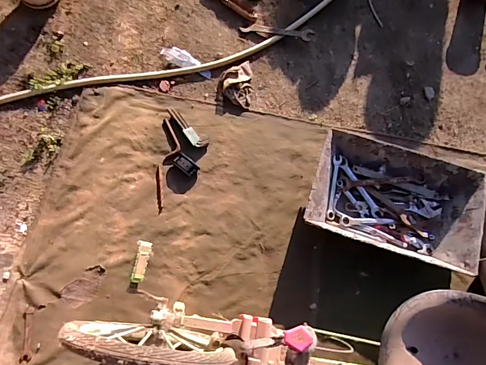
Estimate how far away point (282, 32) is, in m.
1.294
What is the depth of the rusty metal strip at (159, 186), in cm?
111.2
